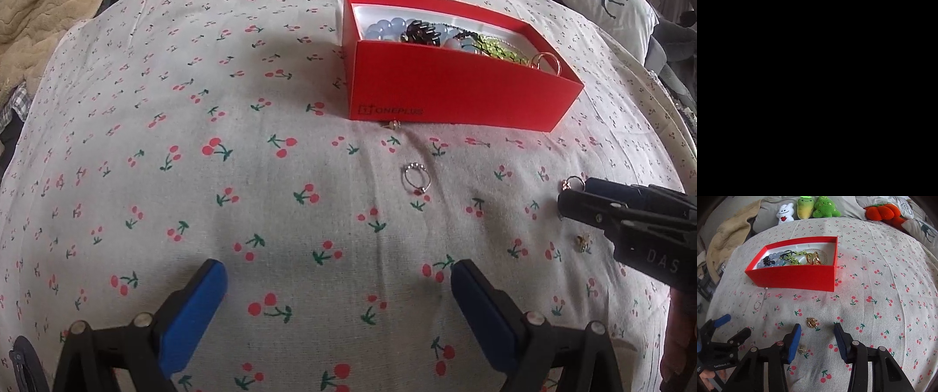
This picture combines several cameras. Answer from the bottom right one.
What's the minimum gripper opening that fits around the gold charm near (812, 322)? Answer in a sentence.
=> From the image, the width of the gold charm near (812, 322) is estimated at 14 mm.
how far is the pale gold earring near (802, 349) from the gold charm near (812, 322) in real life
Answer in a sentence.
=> The real-world distance between the gold charm near (812, 322) and the pale gold earring near (802, 349) is approximately 40 mm.
